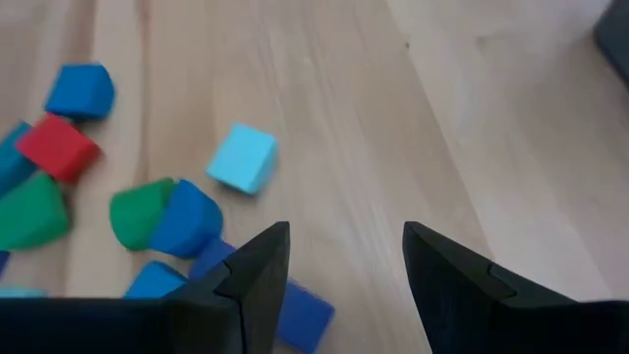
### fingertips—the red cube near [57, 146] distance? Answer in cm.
19.5 cm

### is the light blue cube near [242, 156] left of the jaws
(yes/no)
yes

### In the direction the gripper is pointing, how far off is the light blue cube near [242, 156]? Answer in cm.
8.2 cm

